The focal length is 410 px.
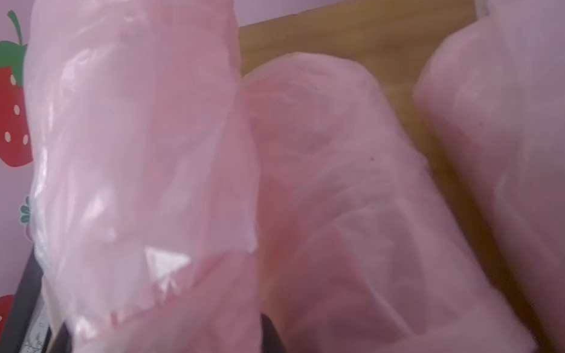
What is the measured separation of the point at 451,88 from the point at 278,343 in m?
0.091

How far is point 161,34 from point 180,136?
0.021 meters

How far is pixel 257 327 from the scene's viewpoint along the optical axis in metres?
0.084

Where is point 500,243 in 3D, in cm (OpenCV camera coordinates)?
(6.0, 1.7, 14.7)

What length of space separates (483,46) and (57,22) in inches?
4.67

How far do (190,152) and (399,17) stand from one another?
14.6cm

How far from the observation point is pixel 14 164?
559mm

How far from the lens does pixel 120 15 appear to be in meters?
0.080

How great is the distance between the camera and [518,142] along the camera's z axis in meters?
0.127

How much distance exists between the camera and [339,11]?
0.673 feet

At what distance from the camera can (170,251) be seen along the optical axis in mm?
74

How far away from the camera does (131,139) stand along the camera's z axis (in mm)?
75

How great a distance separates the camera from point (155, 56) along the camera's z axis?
0.260 ft

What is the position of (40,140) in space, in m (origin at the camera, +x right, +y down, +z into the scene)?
(-0.055, -0.007, 0.082)

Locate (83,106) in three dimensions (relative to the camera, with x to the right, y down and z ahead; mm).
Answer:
(-41, -13, 77)

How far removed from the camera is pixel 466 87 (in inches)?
5.39
